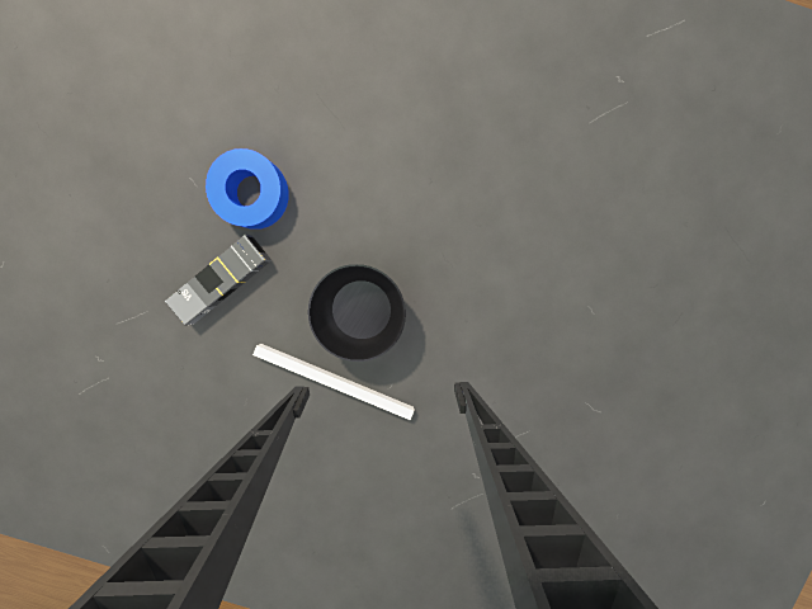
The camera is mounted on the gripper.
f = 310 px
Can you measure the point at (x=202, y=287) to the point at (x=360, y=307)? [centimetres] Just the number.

14.8

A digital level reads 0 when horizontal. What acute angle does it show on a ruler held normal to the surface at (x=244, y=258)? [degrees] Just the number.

90

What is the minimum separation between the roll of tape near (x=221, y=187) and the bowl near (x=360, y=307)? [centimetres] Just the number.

7.5

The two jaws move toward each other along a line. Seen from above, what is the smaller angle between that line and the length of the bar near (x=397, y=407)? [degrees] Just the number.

24

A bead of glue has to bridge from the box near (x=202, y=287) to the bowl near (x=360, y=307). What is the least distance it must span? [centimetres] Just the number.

5.9

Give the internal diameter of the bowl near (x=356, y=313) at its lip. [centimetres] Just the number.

8.2

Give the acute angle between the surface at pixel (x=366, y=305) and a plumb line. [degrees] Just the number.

90

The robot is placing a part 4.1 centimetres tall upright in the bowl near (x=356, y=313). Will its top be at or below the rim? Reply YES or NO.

NO

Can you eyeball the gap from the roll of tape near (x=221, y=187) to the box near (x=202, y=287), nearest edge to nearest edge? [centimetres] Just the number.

0.6

